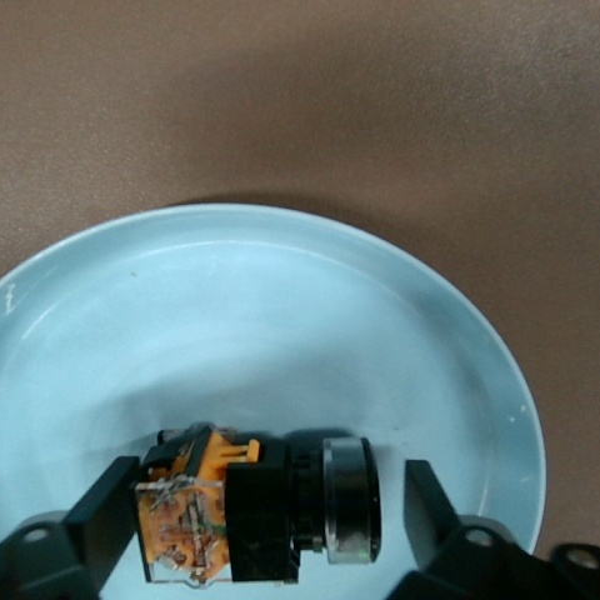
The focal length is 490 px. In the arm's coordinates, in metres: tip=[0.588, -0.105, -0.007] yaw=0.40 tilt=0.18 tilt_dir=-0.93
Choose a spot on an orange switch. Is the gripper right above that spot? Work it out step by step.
Orange switch: pixel (255, 513)
Spot straight below the gripper: (272, 488)
Gap right in the picture ≈ -0.003 m
Gap up in the picture ≈ 0.015 m, ignoring height (the point only appears below the landing spot because of the viewpoint)
Picture right, in the arm's axes = (cos(yaw), sin(yaw)) = (cos(0.40), sin(0.40)) = (0.921, 0.389)
Picture up, in the arm's axes = (-sin(yaw), cos(yaw)) = (-0.389, 0.921)
Move = gap right × picture right + gap up × picture up = -0.003 × (0.921, 0.389) + 0.015 × (-0.389, 0.921) = (-0.009, 0.013) m
Target = tip + move = (0.588, -0.105) + (-0.009, 0.013) = (0.579, -0.092) m
Length of the move = √((-0.009)² + 0.013²) = 0.016 m
Lined up (within 0.02 m)? 0.016 < 0.02, so yes
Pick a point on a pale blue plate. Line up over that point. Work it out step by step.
Pale blue plate: pixel (224, 313)
Spot straight below the gripper: (272, 488)
Gap right in the picture ≈ -0.011 m
Gap up in the picture ≈ 0.064 m
Picture right, in the arm's axes = (cos(yaw), sin(yaw)) = (cos(0.40), sin(0.40)) = (0.921, 0.389)
Picture up, in the arm's axes = (-sin(yaw), cos(yaw)) = (-0.389, 0.921)
Move = gap right × picture right + gap up × picture up = -0.011 × (0.921, 0.389) + 0.064 × (-0.389, 0.921) = (-0.035, 0.055) m
Target = tip + move = (0.588, -0.105) + (-0.035, 0.055) = (0.553, -0.050) m
Length of the move = √((-0.035)² + 0.055²) = 0.065 m
Lined up to begin with (within 0.02 m)? 0.065 ≥ 0.02, so no
